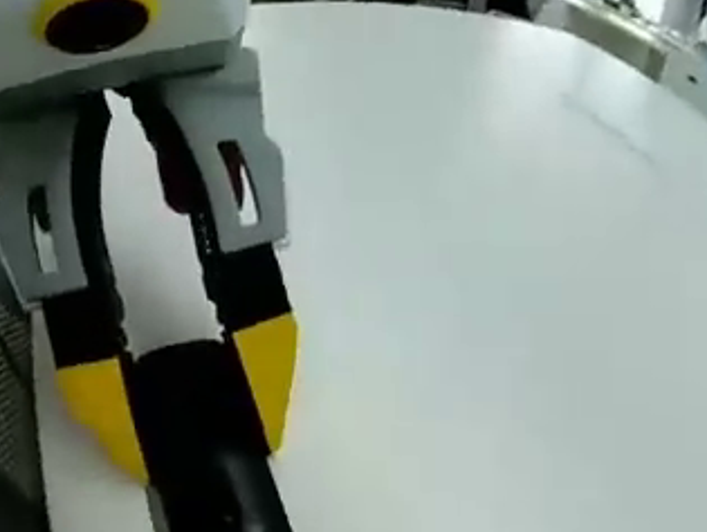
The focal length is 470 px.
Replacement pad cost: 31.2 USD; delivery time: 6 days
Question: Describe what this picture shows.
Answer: A grey and black robot gripper with yellow fingertips holds a black object over a smooth white surface.

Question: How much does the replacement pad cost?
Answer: The replacement pad costs 31.2 USD.

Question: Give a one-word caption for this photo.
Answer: Gripping

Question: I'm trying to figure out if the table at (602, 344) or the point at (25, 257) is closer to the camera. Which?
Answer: The point at (25, 257).

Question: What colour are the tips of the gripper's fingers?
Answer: The tips of the gripper's fingers are yellow.

